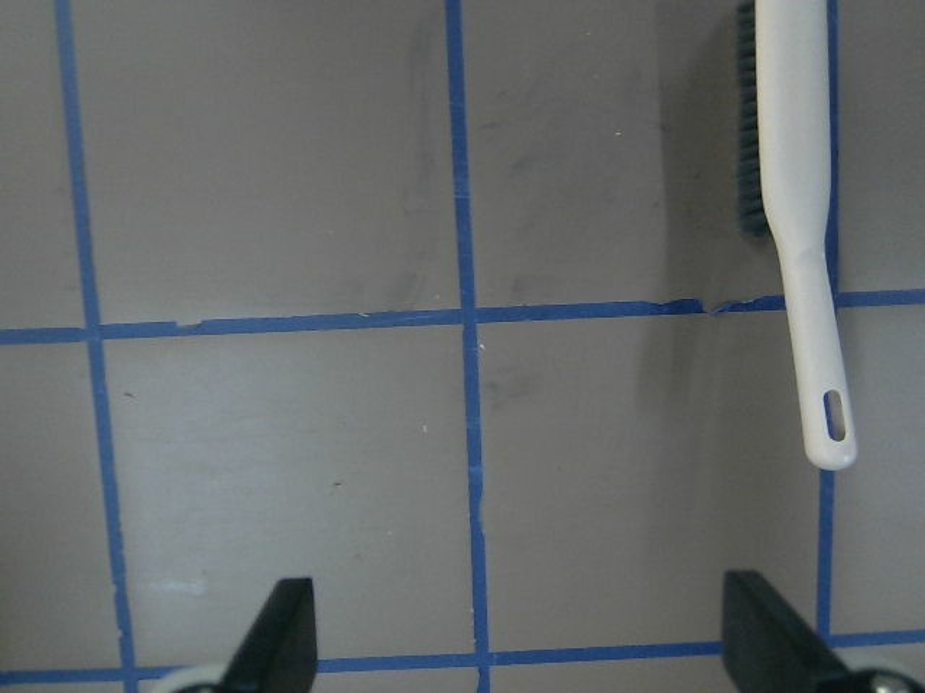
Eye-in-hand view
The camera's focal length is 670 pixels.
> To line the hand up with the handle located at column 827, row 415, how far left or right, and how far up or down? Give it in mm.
181 mm to the right / 1 mm up.
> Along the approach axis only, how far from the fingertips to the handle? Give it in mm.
Roughly 204 mm.
